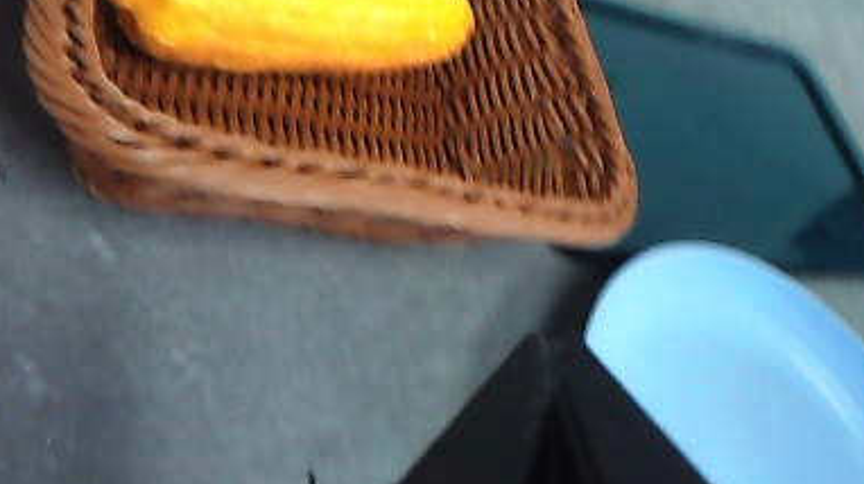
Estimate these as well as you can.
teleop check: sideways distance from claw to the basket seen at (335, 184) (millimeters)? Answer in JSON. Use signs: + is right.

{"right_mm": -60}

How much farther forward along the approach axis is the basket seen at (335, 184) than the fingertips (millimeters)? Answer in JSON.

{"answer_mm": 148}

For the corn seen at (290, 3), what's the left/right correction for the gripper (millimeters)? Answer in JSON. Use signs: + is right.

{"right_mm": -84}

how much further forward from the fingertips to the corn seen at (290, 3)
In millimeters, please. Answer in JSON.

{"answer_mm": 210}

